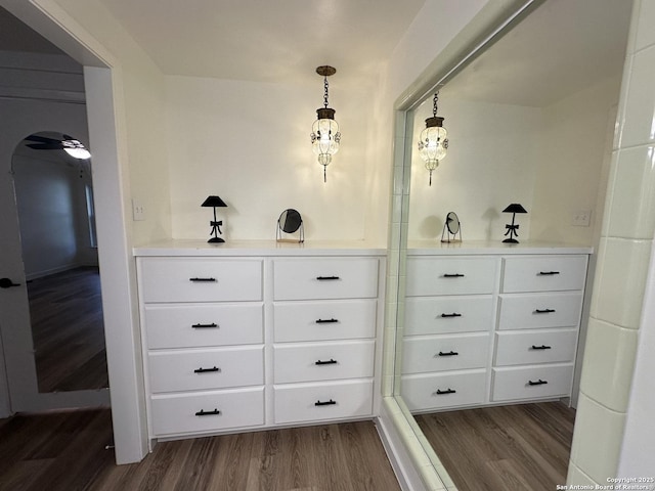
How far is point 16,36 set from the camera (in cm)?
155

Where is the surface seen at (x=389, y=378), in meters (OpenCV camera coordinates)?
(0.40, 0.87, 1.80)

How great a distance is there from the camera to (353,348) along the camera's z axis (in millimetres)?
1798

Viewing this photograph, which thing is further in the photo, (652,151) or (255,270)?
(255,270)

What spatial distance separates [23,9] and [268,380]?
1948mm

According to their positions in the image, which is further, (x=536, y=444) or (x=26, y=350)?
(x=26, y=350)

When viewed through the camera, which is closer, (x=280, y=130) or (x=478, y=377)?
(x=478, y=377)

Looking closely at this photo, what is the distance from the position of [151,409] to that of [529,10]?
8.11 ft

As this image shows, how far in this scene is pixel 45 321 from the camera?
1.88m

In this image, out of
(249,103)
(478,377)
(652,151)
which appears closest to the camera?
(652,151)

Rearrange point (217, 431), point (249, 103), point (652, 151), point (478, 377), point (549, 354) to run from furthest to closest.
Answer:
point (249, 103) → point (217, 431) → point (478, 377) → point (549, 354) → point (652, 151)

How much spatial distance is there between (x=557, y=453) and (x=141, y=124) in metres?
2.45

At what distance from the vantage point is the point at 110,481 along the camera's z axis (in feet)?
4.83

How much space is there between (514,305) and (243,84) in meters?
2.22

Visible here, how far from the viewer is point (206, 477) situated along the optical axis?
59.2 inches

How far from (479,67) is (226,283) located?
63.7 inches

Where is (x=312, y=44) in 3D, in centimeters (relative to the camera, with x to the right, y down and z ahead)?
(-8, -114, 158)

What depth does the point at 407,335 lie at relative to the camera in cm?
173

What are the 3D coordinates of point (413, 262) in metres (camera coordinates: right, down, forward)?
(0.52, 0.10, 1.67)

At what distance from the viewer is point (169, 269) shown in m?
1.56

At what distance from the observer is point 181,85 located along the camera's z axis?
78.7 inches

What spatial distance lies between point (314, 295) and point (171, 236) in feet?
4.00

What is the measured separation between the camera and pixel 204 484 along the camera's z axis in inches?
57.7
